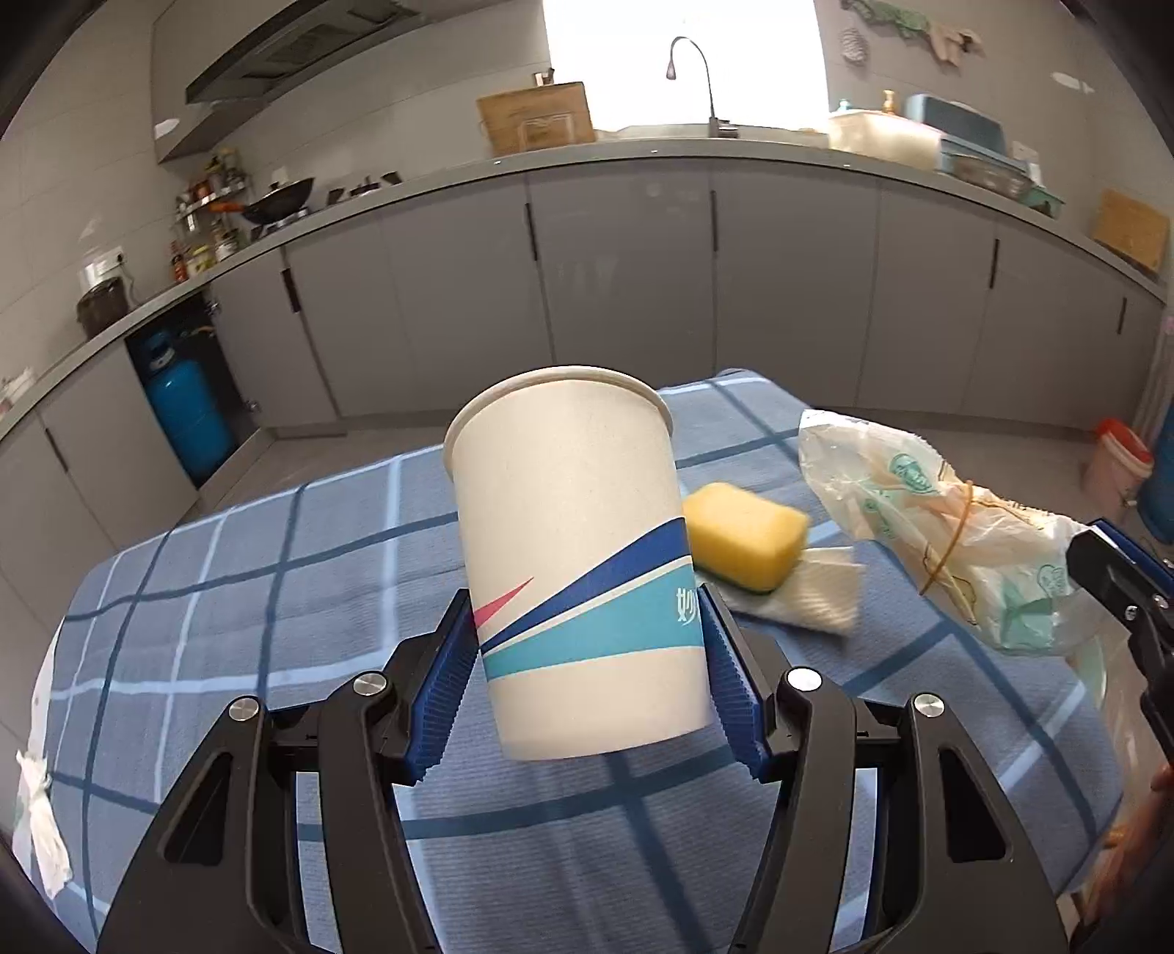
Looking at this photo directly, which side of the picture is the bag near (954,529) on, right or left?
=> Right
Suppose the bag near (954,529) gets bumped leftward in the photo. Does that move it toward the centre?
=> Yes
